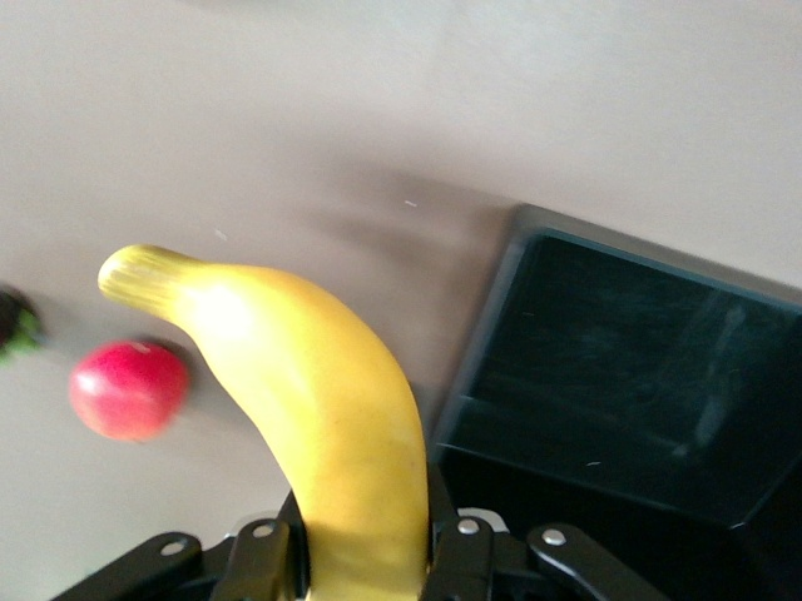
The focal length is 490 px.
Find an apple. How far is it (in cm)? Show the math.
Position in the image: (129, 385)
Opposite edges: (129, 341), (129, 440)
Span in pixels = 440 - 341 = 99 px
Physical span ≈ 7.8 cm
Depth = focal length * physical span / span in pixels = 490 * 7.8 / 99 = 38.6 cm
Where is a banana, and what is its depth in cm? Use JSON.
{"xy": [323, 393], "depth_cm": 10.9}
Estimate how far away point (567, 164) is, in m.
0.320
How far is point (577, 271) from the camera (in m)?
0.348
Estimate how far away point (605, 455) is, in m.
0.414
